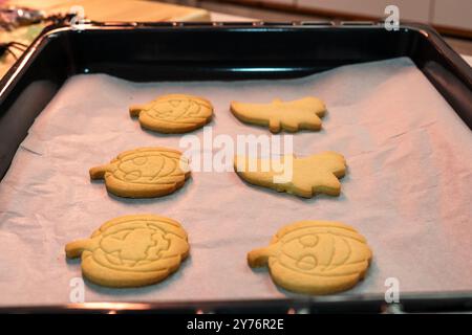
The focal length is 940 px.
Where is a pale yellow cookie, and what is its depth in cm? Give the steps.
Position in the image: (315, 257)
Endpoints: (248, 259), (371, 257)
Apparent size = √((371 − 248)² + (259 − 257)²) = 123 px
True size ≈ 7.4 cm
Distance = focal length × true size ÷ apparent size = 940 × 7.4 ÷ 123 = 56.6 cm
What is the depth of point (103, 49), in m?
0.78
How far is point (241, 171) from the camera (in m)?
0.65
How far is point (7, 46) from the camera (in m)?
0.79
